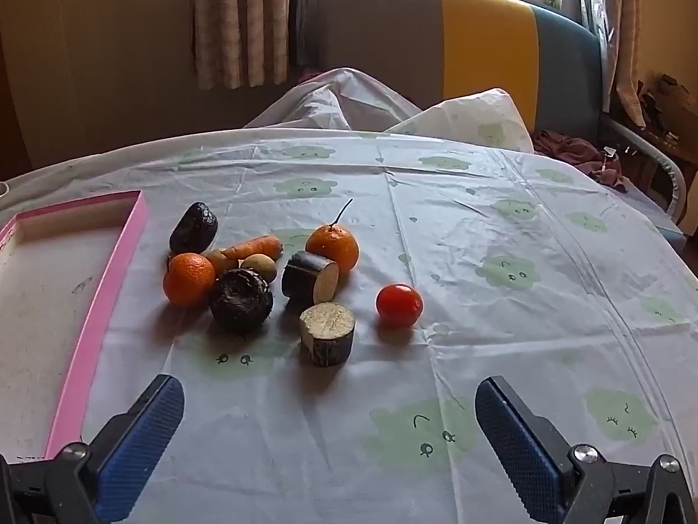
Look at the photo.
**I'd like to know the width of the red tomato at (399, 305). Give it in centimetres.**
3.0

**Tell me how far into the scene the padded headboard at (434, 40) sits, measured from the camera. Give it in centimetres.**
87.7

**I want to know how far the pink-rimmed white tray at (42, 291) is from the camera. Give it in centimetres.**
23.9

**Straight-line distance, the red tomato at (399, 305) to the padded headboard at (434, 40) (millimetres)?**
1036

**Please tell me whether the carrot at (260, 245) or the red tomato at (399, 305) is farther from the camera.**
carrot

